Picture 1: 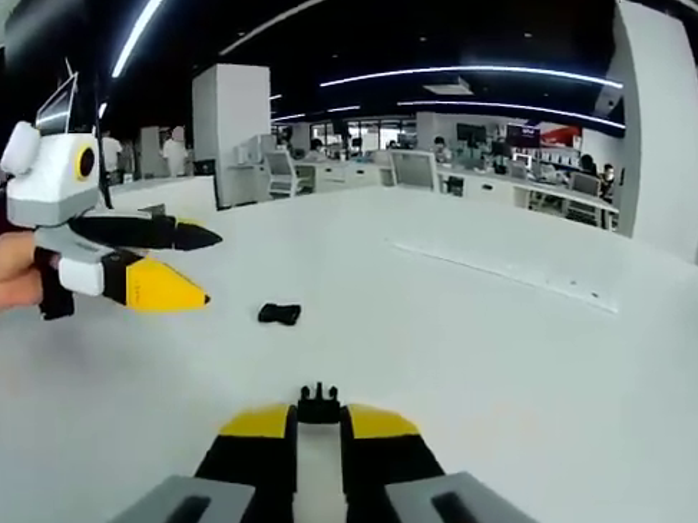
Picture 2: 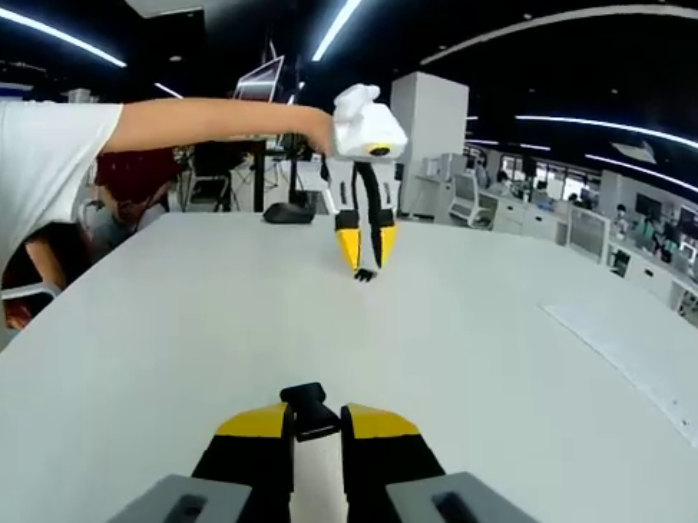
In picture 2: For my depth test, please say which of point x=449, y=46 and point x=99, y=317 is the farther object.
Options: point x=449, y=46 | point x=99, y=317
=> point x=449, y=46
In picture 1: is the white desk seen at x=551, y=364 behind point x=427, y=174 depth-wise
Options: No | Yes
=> No
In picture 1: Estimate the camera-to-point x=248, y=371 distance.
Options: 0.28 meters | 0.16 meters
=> 0.16 meters
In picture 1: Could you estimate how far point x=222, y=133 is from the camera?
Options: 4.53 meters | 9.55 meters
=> 4.53 meters
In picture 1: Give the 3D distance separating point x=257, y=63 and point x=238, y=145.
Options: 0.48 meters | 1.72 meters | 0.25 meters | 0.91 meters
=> 1.72 meters
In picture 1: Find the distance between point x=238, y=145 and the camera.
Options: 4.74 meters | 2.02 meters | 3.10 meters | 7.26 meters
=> 4.74 meters
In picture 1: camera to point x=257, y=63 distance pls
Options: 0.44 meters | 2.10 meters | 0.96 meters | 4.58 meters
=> 4.58 meters
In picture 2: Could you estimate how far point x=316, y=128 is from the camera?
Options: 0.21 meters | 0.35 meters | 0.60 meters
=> 0.35 meters
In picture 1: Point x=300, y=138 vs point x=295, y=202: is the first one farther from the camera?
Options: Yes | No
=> Yes
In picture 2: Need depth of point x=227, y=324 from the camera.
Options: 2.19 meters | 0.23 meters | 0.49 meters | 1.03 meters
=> 0.23 meters
